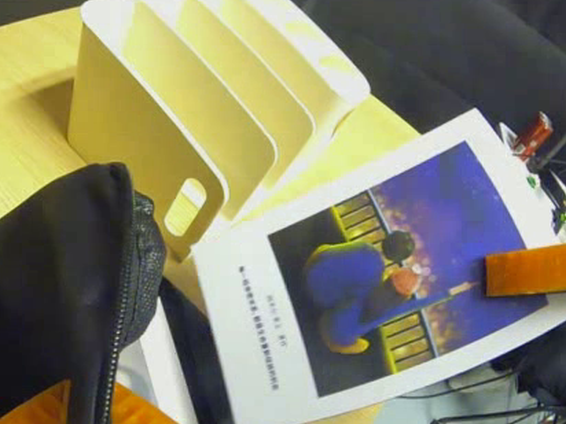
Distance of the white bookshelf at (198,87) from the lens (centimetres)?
44.4 centimetres

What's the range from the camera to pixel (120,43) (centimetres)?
44.4 centimetres

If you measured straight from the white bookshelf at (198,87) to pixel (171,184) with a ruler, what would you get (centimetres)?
12.7 centimetres

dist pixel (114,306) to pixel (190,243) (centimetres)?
31.4 centimetres

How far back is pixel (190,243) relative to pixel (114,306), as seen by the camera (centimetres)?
31.1 centimetres

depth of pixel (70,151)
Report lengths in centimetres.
47.0 centimetres

